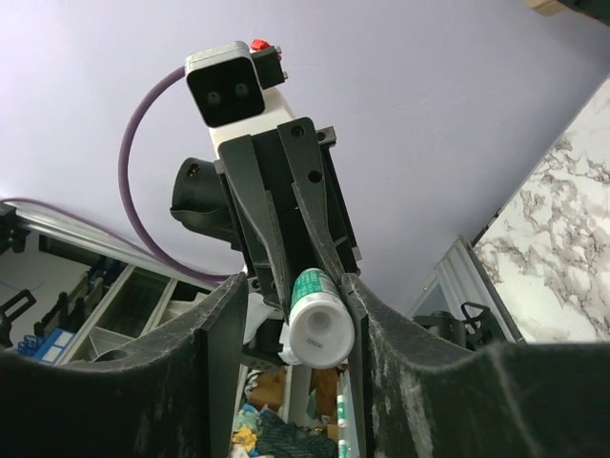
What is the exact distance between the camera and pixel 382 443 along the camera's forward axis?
66mm

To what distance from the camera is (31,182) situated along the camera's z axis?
73.4 cm

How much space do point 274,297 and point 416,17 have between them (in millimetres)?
526

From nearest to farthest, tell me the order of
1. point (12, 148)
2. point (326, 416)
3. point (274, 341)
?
point (274, 341), point (12, 148), point (326, 416)

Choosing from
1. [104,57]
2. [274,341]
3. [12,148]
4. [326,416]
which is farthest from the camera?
[326,416]

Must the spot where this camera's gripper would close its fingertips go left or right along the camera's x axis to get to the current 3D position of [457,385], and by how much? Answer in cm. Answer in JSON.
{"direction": "right", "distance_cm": 2.1}

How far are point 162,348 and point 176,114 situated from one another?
64.1cm

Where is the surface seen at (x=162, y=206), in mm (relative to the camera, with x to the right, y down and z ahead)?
(-290, -50, 744)

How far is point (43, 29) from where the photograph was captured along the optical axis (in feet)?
1.91

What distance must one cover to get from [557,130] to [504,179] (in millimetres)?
113

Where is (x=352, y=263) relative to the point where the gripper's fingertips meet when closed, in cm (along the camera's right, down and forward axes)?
(3.3, 0.0, 8.0)

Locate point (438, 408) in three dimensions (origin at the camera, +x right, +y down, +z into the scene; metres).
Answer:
(0.014, 0.019, 0.041)

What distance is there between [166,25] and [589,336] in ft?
2.35

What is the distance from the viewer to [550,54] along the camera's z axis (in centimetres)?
57.0

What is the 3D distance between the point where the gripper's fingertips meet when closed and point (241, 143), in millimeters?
105

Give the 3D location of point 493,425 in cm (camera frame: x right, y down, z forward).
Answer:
(1.6, 1.6, 3.1)

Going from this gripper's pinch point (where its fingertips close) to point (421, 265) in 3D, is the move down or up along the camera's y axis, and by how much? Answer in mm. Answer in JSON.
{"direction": "down", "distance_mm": 54}

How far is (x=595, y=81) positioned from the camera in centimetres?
58.4

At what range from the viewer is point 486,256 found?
659 millimetres

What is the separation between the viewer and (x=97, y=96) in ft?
2.08

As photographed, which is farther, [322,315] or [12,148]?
[12,148]

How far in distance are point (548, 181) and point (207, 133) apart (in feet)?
1.86

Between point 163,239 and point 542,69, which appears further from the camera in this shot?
point 163,239

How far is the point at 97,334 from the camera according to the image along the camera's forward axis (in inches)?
86.48

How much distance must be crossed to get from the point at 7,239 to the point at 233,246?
2.220 feet

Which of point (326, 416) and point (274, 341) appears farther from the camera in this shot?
point (326, 416)

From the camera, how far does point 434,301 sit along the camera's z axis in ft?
2.52
